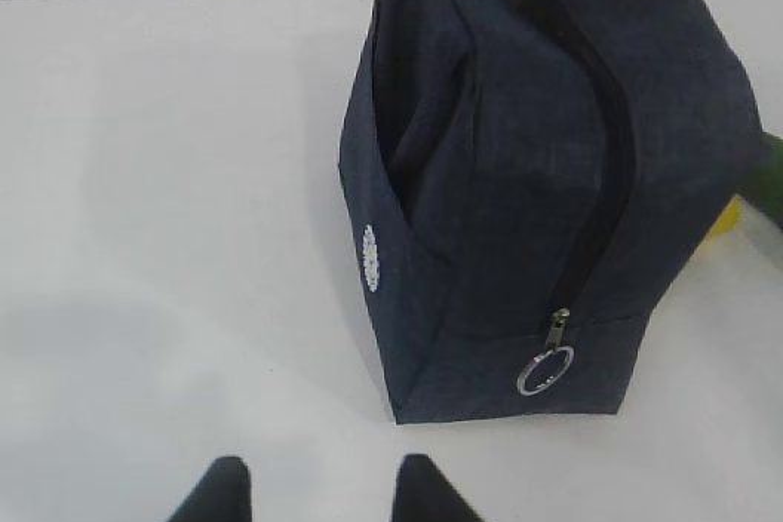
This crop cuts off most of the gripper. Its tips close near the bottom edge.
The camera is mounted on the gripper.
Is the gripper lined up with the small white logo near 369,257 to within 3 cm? no
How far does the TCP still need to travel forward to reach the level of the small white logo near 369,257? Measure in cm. 27 cm along the approach axis.
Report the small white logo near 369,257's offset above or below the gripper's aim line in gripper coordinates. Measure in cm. Move 4 cm down.
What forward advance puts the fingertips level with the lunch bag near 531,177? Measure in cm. Around 17 cm to go.
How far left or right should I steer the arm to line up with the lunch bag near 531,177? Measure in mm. I'd say 78 mm right.
